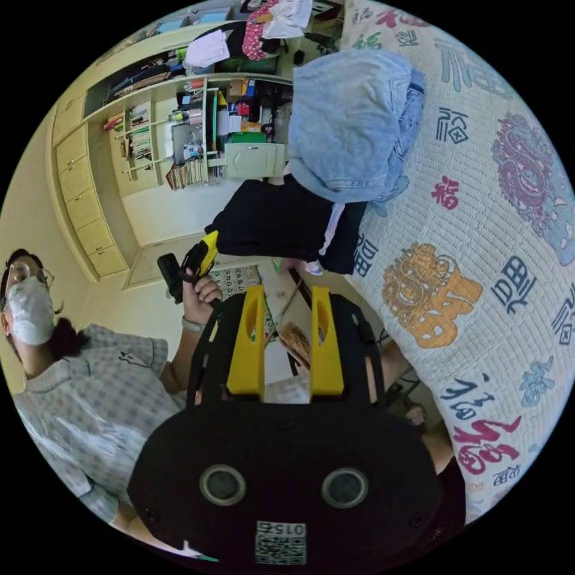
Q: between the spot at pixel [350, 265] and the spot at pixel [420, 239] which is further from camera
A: The more distant is the spot at pixel [350, 265].
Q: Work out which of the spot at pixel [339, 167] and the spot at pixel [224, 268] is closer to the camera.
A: It's the spot at pixel [339, 167].
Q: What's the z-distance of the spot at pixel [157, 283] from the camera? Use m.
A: 1.62 m from the camera.
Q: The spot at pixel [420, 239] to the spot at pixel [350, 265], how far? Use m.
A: About 0.18 m apart.
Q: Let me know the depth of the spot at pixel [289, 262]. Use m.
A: Depth: 1.66 m.
